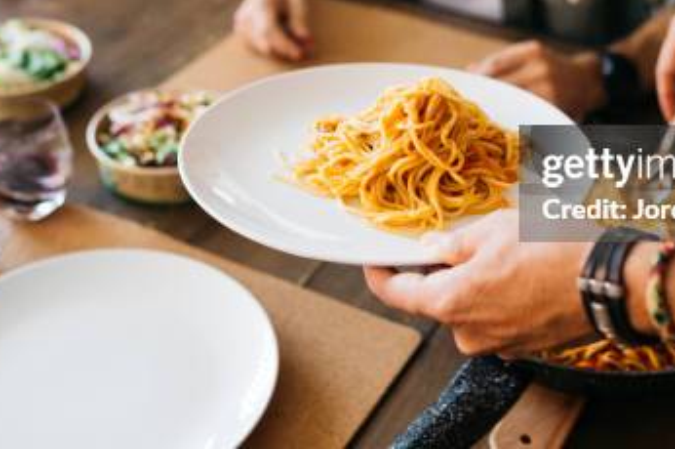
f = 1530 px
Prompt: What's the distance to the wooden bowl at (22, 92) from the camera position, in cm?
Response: It's 136.2 centimeters away.

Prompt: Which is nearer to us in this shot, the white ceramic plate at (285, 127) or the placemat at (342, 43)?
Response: Going with the white ceramic plate.

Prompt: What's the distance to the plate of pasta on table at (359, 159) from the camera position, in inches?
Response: Somewhere near 46.8 inches.

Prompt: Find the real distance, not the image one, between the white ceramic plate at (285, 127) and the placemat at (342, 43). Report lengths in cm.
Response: Just about 29.7 centimeters.

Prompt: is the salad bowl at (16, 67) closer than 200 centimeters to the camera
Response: Yes.

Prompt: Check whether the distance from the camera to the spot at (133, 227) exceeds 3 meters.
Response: No.

